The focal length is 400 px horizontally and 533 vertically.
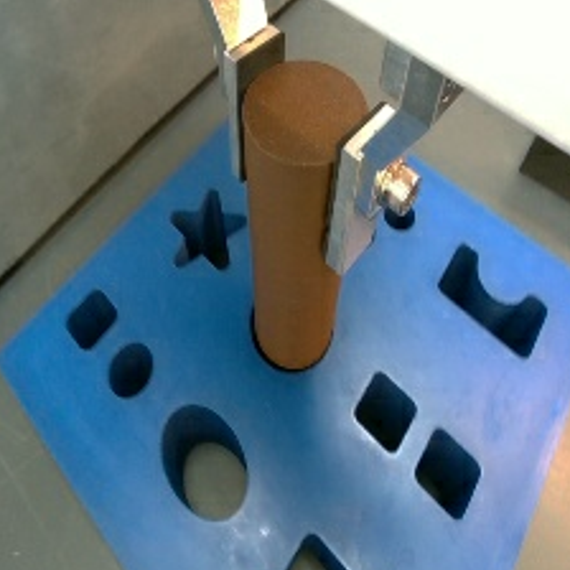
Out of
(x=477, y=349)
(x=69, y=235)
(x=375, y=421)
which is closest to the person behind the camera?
(x=477, y=349)

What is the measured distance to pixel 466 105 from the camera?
35.3 centimetres

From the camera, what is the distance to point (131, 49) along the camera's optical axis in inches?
12.34

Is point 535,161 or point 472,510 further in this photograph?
point 535,161

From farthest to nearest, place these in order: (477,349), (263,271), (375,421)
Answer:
(375,421) → (477,349) → (263,271)

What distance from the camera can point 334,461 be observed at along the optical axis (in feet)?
0.59

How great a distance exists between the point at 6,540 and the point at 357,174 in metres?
0.23

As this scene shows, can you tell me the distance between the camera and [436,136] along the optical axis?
0.34 meters

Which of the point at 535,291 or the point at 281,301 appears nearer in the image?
the point at 281,301

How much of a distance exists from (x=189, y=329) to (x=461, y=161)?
0.24m

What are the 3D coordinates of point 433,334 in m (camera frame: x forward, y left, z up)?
(0.206, -0.076, -0.019)

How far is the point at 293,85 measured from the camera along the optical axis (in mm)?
138

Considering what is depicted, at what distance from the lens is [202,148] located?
259 mm

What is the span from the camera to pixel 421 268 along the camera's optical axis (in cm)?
22.2

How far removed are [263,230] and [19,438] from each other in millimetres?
193

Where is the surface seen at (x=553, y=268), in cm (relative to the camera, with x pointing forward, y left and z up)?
(22.3, -14.8, 0.7)

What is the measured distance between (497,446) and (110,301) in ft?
0.66

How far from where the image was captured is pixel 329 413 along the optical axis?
0.19 metres

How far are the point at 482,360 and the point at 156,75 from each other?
11.41 inches

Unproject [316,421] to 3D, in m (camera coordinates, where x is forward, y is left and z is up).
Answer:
(0.188, -0.015, -0.048)

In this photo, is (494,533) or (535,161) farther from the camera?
(535,161)

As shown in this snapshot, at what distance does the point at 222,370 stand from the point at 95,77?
0.22 m

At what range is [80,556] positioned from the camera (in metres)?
0.21
